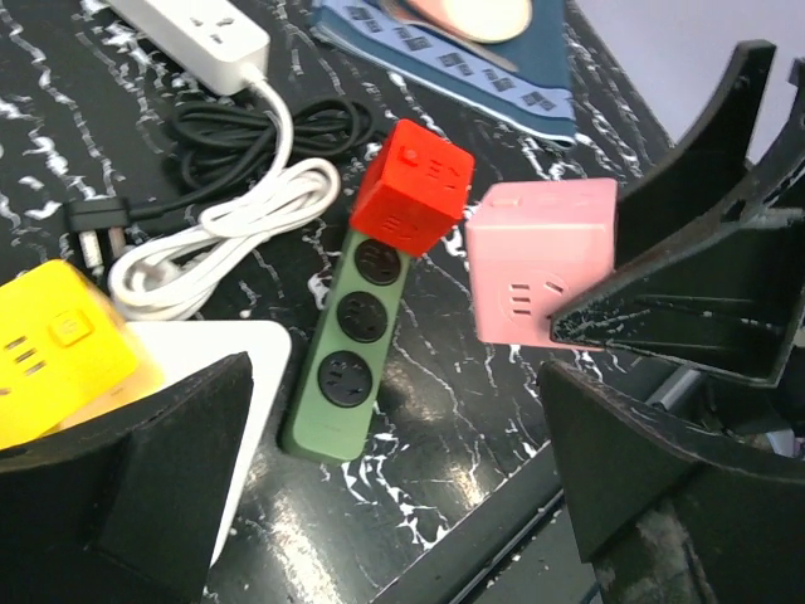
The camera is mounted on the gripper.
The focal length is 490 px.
**Listing the red cube seen at (415, 188) and the pink plug cube seen at (541, 238) by position from left to right, someone accidentally reversed the order. Which ended up first, the red cube seen at (415, 188) or the pink plug cube seen at (541, 238)?**
The pink plug cube.

**After a horizontal mirror of the image, is the pink plug cube seen at (541, 238) found to the right or left of the red cube seen at (415, 188)?**
Left.

**Does the pink plug cube seen at (541, 238) fall short of being as close to the camera as the red cube seen at (415, 188)?**
No.

